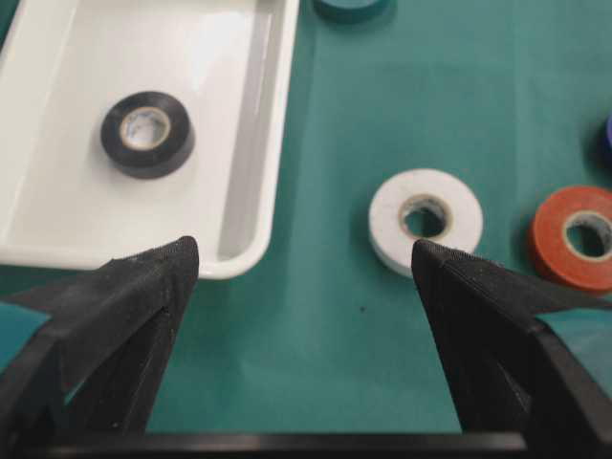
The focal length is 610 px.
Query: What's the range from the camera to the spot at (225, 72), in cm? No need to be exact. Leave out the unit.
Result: 50
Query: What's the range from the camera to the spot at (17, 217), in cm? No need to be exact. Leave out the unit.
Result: 46
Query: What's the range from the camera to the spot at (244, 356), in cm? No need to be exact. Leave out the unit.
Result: 41
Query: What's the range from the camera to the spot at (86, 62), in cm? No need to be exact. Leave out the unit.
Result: 51
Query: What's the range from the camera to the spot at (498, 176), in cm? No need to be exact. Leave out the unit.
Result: 45
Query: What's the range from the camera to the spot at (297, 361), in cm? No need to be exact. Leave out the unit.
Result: 41
